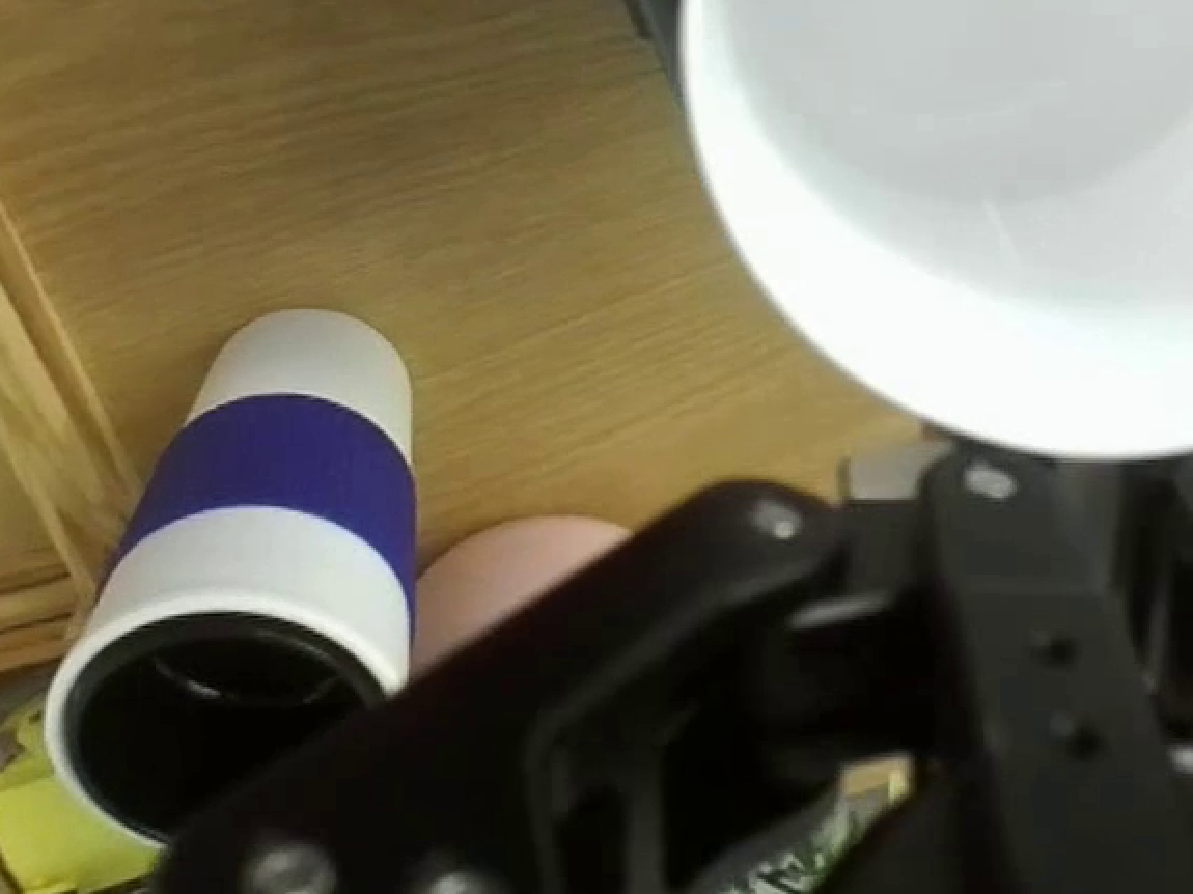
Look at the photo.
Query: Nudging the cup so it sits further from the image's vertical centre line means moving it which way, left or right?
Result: left
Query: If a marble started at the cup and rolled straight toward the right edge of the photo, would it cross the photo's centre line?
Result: yes
